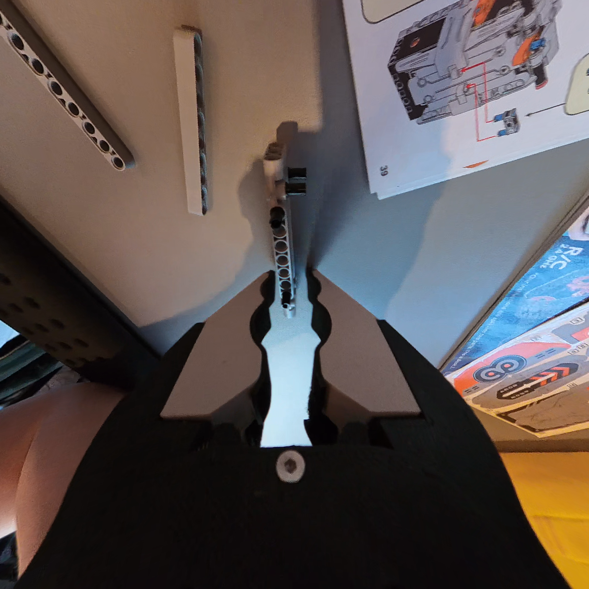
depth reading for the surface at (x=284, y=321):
19 cm
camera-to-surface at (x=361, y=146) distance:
11 cm
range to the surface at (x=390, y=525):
4 cm
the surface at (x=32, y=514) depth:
17 cm
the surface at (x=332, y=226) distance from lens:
13 cm
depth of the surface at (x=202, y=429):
6 cm
